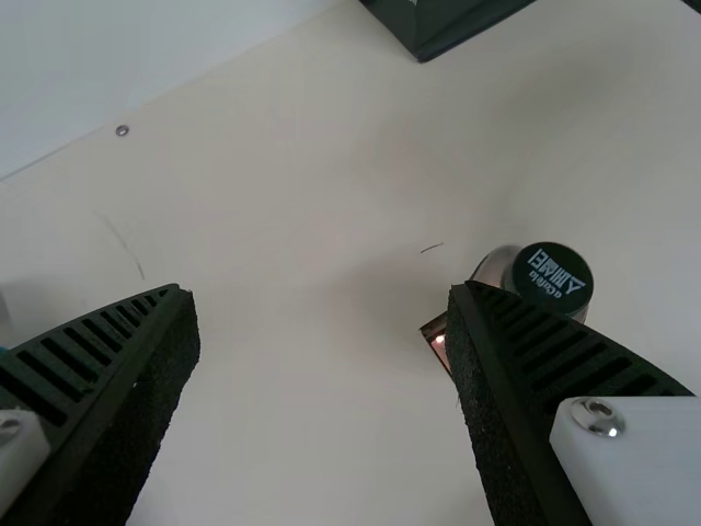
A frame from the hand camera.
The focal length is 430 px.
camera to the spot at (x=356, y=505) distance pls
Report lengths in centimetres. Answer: 31.9 cm.
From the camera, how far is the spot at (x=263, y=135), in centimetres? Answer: 45.2 cm.
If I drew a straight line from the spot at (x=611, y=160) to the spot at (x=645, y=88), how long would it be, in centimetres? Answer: 9.9 cm.
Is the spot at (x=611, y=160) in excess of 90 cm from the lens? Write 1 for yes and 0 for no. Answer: 0
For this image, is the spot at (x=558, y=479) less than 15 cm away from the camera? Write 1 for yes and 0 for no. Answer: 1
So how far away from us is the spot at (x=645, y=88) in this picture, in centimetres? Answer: 43.4 cm.
